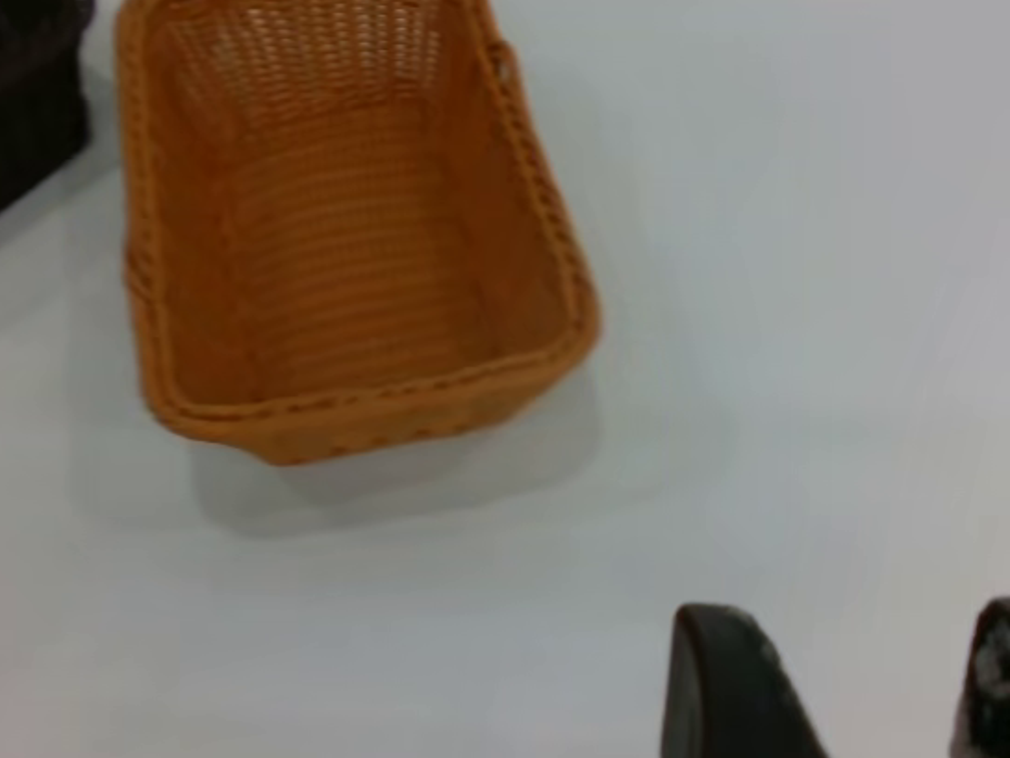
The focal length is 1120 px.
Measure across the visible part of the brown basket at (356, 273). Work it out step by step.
Actual size ≈ 19.6 cm
Opposite edges: (130, 232), (542, 156)
Size in the image = √((542 - 130)² + (232 - 156)²) = 419 px
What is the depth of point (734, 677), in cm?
10.5
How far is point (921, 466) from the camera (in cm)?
52.2
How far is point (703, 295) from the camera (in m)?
0.58
